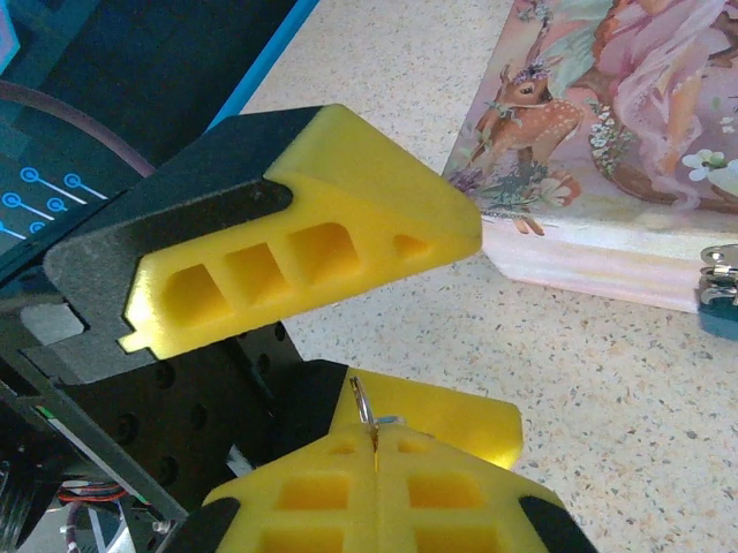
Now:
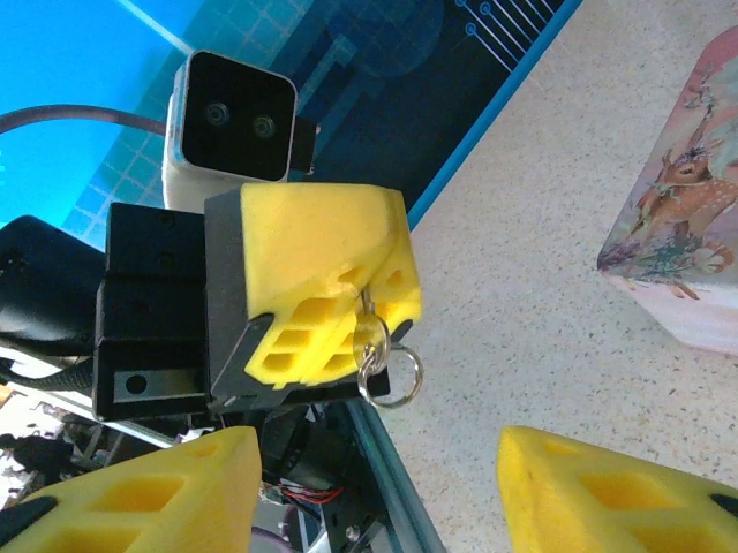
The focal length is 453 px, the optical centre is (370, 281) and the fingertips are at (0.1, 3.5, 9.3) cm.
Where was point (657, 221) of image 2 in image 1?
[499, 147]
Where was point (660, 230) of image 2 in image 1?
[502, 157]
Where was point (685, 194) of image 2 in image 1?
[526, 116]
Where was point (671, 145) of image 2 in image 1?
[508, 61]
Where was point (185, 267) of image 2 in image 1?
out of view
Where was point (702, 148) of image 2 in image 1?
[541, 65]
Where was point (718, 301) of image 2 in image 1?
[560, 236]
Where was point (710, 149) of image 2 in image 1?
[549, 67]
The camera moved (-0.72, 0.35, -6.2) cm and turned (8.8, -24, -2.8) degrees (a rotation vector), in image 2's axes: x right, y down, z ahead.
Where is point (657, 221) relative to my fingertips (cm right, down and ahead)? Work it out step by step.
In image 1: (499, 147)
Lens distortion: small
With the camera's turn undone = (499, 147) rotated by (-8.8, 24, 2.8) degrees = (745, 210)
Disparity in x = 745 − 657 = 88 px
Pixels from centre = 745 − 370 = 375 px
Depth = (focal length × move right − pixels from centre × move ahead) ÷ disparity = (453 × (-0.72) − 375 × (-6.2)) ÷ 88 = (-326.16 − (-2325)) ÷ 88 = 1998.84 ÷ 88 = 22.7 cm
Right of the camera ≈ 14.6 cm
Down from the camera ≈ -3.0 cm
Offset = (right, down, depth) − fingertips = (14.6, -3.0, 22.7) − (0.1, 3.5, 9.3) = (14.5, -6.5, 13.4) cm
Between the fingers? no
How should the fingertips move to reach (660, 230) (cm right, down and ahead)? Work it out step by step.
In image 1: (502, 157)
Lens distortion: small
With the camera's turn undone = (502, 157) rotated by (-8.8, 24, 2.8) degrees = (750, 222)
Disparity in x = 750 − 660 = 90 px
Pixels from centre = 750 − 370 = 380 px
Depth = (focal length × move right − pixels from centre × move ahead) ÷ disparity = (453 × (-0.72) − 380 × (-6.2)) ÷ 90 = (-326.16 − (-2356)) ÷ 90 = 2029.84 ÷ 90 = 22.6 cm
Right of the camera = (x − centre x) × depth ÷ focal length = (660 − 370) × 22.6 ÷ 453 = 14.5 cm
Down from the camera = (y − centre y) × depth ÷ focal length = (230 − 281) × 22.6 ÷ 453 = -2.5 cm
Offset = (right, down, depth) − fingertips = (14.5, -2.5, 22.6) − (0.1, 3.5, 9.3) = (14.4, -6.0, 13.3) cm
Between the fingers? no
